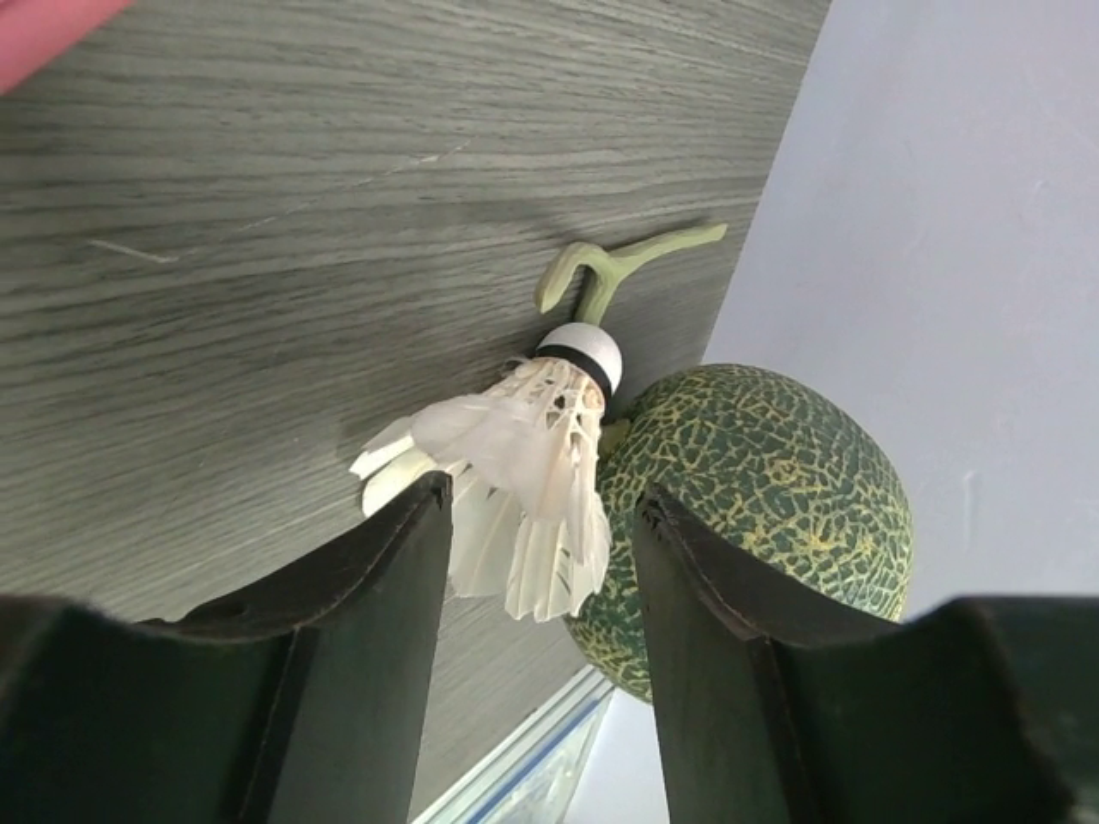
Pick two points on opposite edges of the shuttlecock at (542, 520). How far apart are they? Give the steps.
Actual size ~ 5.7 cm
Opposite edges: (470, 396), (587, 598)
Size in pixels = sqrt((587 - 470)**2 + (598 - 396)**2) = 233 px
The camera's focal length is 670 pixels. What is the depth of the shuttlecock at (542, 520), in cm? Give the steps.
Distance = focal length * actual size / size in pixels = 670 * 5.7 / 233 = 16.4 cm
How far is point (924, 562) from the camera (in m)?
0.319
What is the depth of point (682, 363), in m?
0.304
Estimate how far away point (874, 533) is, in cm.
19.0
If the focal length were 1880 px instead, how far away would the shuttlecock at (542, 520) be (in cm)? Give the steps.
Distance = focal length * actual size / size in pixels = 1880 * 5.7 / 233 = 46.0 cm
